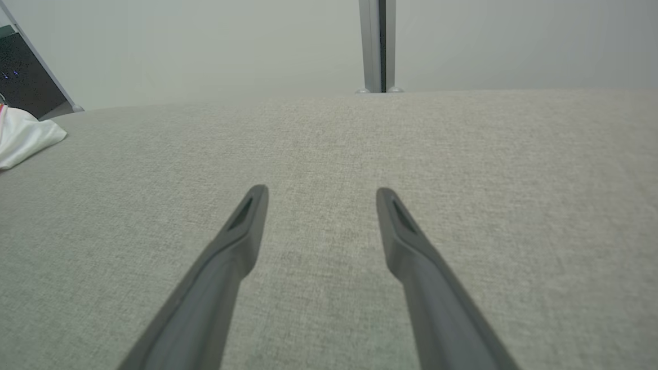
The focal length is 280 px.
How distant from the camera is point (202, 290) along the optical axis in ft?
0.22

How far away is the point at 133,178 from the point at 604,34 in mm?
706

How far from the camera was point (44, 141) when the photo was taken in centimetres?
32.8

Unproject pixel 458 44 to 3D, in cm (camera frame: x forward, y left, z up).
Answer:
(50.7, -24.1, 26.2)

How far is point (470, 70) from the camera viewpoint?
530 mm

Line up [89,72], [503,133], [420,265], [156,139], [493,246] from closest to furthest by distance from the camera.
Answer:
[420,265], [493,246], [503,133], [156,139], [89,72]

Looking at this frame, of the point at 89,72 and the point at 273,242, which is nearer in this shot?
the point at 273,242

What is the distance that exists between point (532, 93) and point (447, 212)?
0.697ft

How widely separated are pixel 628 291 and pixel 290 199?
176 millimetres

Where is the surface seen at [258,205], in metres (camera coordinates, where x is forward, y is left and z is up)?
(0.094, 0.024, -0.007)

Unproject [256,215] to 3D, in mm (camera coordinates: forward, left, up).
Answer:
(90, 24, -10)

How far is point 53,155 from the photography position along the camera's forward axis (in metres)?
0.31

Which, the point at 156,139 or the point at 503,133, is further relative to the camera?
the point at 156,139

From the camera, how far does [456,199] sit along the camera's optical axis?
0.547 ft

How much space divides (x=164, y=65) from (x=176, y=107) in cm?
41.8

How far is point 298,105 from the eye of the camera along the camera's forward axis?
329 millimetres

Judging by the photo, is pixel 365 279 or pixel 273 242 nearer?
pixel 365 279

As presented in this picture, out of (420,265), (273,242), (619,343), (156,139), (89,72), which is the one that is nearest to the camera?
(420,265)

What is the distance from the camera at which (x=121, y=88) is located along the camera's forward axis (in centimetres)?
78.5

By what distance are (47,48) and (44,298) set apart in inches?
39.70

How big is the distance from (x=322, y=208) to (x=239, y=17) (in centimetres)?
57.0

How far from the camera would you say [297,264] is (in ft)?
0.49

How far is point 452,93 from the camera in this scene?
30.6cm
